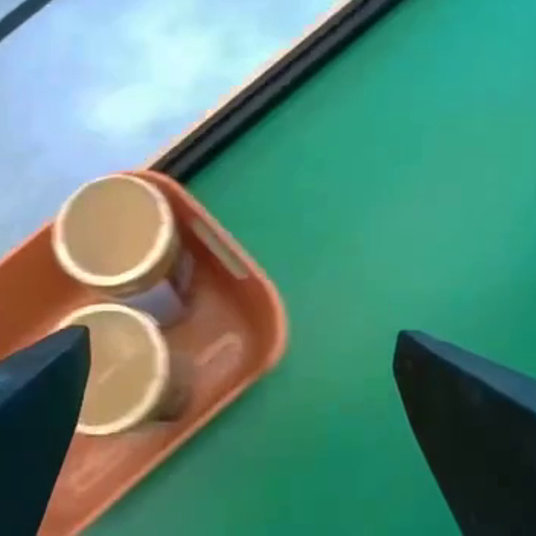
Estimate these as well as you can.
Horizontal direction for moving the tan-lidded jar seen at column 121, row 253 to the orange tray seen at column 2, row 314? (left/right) Left
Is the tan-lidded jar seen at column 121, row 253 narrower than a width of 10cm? Yes
